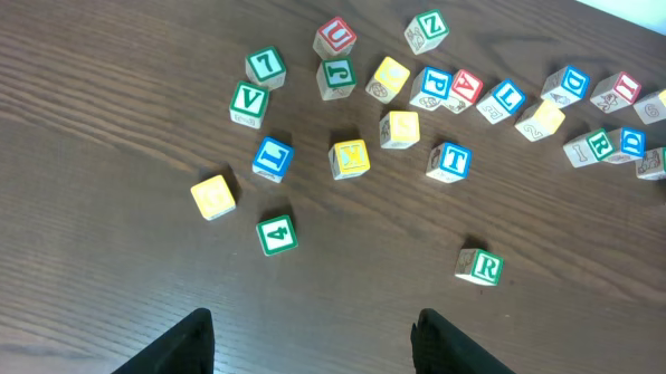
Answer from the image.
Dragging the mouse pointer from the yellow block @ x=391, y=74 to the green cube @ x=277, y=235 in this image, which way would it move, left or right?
left
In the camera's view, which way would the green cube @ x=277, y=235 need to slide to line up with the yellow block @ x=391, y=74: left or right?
right
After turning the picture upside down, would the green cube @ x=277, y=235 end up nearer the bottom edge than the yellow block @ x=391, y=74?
no
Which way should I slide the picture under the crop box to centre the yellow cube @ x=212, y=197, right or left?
right
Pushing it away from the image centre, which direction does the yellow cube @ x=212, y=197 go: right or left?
left
